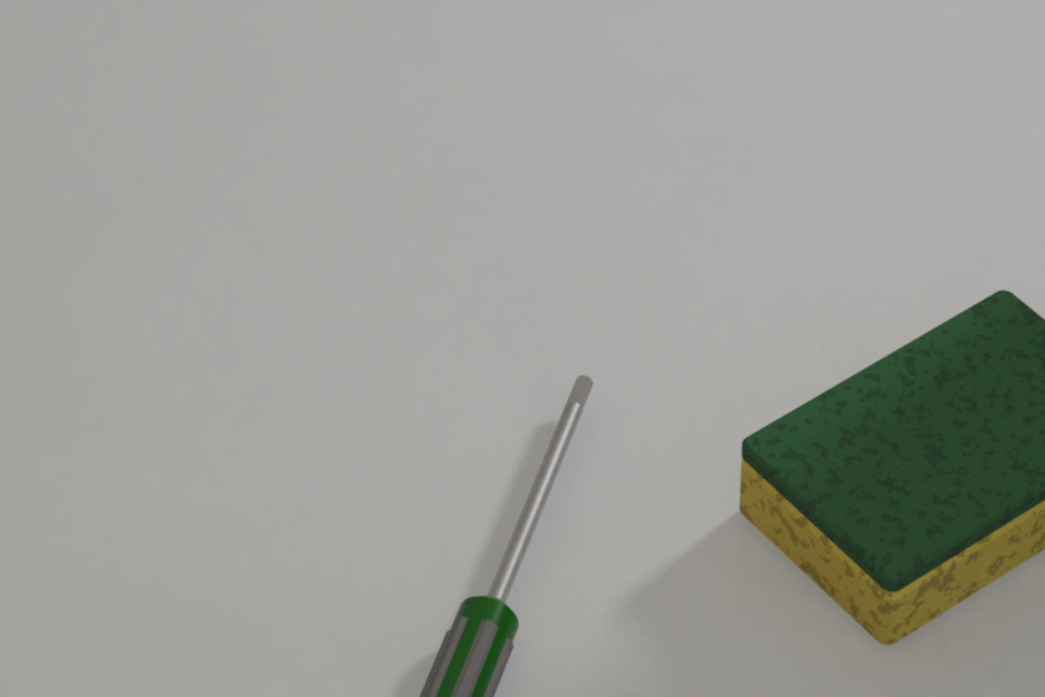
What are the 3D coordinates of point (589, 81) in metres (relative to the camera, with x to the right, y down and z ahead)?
(0.019, -0.076, 0.927)

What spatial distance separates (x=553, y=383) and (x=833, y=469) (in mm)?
92

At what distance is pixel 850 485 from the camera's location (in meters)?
0.782

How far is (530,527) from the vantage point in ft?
2.615

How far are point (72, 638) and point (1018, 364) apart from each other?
9.55 inches

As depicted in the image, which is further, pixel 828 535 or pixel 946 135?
pixel 946 135

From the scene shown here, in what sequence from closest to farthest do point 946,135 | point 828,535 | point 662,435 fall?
point 828,535 → point 662,435 → point 946,135

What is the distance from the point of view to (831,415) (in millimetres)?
798

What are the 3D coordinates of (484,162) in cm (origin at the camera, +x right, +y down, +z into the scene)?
(-1.1, -5.2, 90.4)

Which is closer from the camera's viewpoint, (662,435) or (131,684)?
(131,684)

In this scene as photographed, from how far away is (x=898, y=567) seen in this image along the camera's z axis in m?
0.763

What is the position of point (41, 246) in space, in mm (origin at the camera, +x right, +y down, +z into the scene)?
(-131, -28, 884)

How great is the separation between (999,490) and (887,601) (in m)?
0.040

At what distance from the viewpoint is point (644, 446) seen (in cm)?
82.8

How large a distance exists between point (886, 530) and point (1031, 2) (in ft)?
0.772

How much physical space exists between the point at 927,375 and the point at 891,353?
0.036 ft

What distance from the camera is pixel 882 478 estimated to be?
2.569 ft

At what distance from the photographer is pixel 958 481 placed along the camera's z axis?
2.564ft

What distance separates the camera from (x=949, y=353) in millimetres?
811

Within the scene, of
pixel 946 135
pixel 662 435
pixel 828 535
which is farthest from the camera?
pixel 946 135

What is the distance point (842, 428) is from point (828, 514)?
0.028 metres

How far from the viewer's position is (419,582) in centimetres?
79.8
